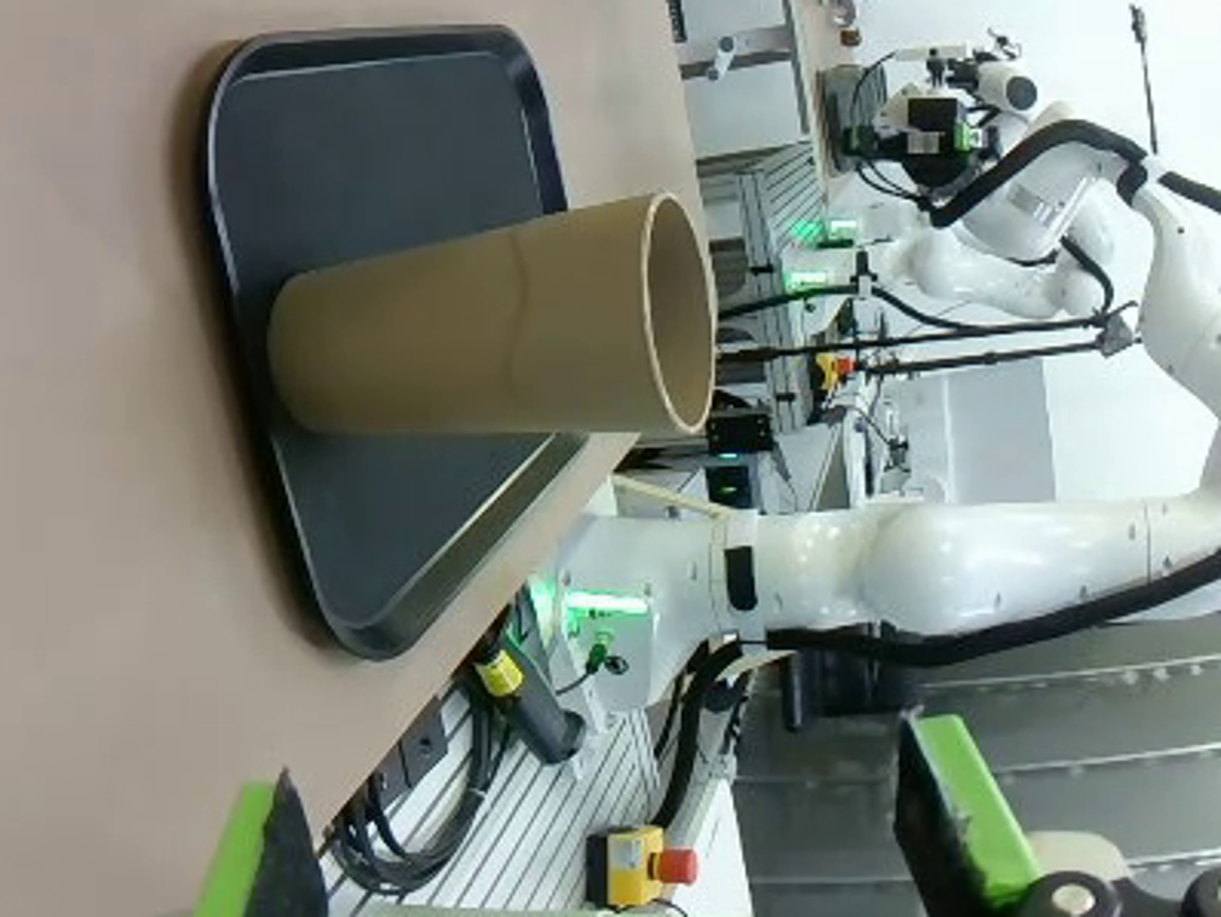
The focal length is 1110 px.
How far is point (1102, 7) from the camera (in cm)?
325.4
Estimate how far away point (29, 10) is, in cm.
30.3
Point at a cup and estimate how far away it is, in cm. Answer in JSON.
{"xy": [562, 323], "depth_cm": 36.5}
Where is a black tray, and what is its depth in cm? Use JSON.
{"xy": [378, 139], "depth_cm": 50.4}
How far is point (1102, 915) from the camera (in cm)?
8.7
